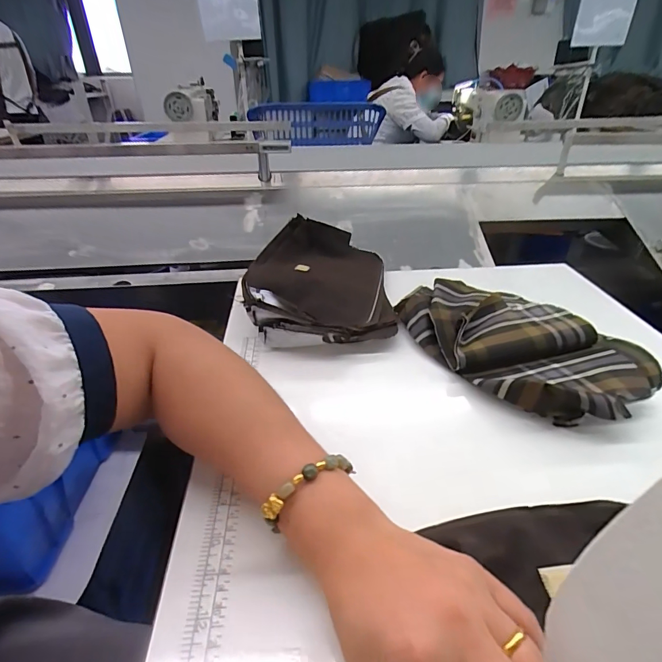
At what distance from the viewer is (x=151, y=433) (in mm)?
902

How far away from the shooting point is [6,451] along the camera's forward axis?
0.250 m

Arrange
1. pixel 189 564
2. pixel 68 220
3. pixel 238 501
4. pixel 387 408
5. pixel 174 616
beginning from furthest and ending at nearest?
pixel 68 220, pixel 387 408, pixel 238 501, pixel 189 564, pixel 174 616

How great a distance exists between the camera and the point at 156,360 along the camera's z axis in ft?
0.999

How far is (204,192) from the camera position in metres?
0.909

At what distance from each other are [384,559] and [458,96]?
2.407 meters

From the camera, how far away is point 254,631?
9.50 inches

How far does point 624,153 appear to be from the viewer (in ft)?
3.300

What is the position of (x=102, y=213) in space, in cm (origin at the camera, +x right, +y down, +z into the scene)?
(-49.2, -25.3, 87.0)

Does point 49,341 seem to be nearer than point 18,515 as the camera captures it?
Yes

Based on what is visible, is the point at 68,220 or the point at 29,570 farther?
the point at 68,220

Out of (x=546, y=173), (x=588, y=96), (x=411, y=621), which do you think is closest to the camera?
(x=411, y=621)

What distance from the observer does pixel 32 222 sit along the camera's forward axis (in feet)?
2.741

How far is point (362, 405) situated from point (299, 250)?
28.3 cm

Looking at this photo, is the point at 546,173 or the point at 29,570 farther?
the point at 546,173

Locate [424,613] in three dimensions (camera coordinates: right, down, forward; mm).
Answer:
(44, 134, 192)

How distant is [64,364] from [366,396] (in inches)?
10.98

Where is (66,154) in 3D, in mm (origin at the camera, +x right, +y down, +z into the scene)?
(-581, -387, 888)

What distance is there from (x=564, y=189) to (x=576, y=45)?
122.6 cm

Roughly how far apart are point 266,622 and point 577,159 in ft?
3.785

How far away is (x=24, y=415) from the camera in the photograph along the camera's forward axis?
246 mm

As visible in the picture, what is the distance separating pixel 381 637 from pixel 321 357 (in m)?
0.303

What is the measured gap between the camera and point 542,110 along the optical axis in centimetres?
174.6
